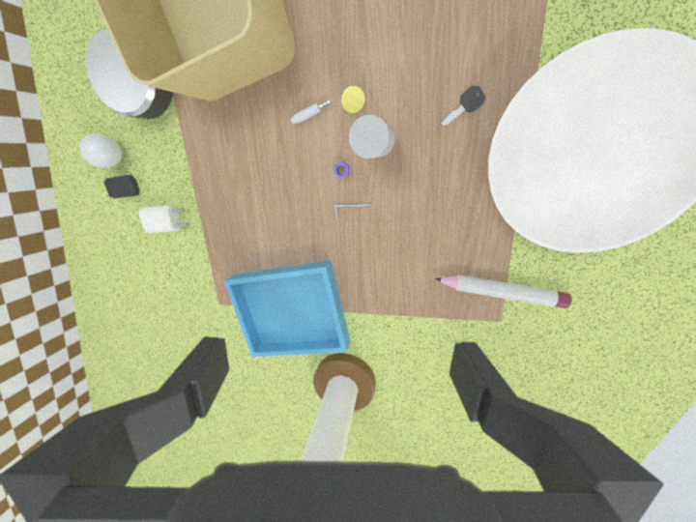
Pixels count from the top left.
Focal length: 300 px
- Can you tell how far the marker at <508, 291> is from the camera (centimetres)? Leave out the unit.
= 32.8
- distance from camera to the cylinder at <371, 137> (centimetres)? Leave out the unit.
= 24.2
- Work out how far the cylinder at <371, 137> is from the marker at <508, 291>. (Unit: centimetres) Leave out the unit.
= 22.5
